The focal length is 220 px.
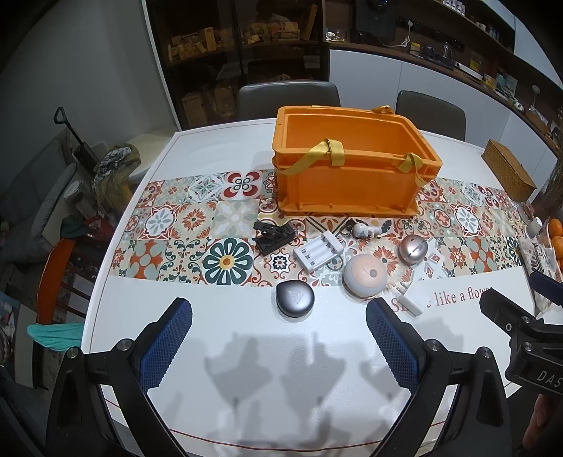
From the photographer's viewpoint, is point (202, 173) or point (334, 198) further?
point (202, 173)

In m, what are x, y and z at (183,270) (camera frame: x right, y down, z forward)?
(-0.173, 0.057, 0.364)

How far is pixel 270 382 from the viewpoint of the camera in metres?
0.26

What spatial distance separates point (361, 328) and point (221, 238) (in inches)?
11.30

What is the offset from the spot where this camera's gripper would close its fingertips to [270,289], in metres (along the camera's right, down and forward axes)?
(-0.014, 0.045, 0.205)

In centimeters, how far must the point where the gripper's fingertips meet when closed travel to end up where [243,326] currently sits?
20.6

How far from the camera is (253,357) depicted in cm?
27.7

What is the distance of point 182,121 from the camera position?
1069mm

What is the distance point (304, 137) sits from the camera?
1.464ft

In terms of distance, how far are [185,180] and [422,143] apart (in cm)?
55.3

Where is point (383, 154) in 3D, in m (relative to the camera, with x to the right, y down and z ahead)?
(0.160, -0.129, 0.285)

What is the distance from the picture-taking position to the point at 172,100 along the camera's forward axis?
3.011 ft

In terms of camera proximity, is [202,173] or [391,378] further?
[202,173]

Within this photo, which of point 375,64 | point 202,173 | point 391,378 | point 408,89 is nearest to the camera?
point 391,378

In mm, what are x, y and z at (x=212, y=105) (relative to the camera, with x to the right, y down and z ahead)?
(-399, -806, 1079)

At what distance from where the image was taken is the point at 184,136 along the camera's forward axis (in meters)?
0.66

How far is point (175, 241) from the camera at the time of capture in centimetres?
40.2

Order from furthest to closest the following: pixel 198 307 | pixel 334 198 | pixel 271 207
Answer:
pixel 271 207 > pixel 334 198 > pixel 198 307

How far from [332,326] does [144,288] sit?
33.9 centimetres

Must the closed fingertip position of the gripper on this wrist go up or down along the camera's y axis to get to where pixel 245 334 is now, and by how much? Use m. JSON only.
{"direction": "down", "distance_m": 0.107}

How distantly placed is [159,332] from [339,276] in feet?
0.99

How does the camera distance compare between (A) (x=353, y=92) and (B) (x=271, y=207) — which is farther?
(A) (x=353, y=92)

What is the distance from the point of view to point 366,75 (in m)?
0.77

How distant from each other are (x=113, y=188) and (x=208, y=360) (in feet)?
3.89

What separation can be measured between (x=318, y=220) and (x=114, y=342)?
1.516 ft

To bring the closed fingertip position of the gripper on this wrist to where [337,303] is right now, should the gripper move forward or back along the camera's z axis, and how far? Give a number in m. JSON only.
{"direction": "forward", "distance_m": 0.183}

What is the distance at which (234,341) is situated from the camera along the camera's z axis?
0.29m
